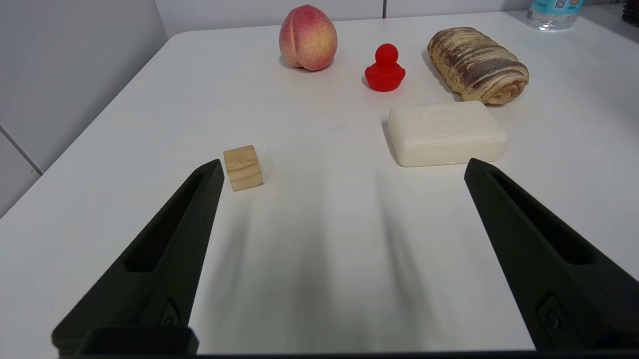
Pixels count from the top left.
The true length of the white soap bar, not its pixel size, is 8.9 cm.
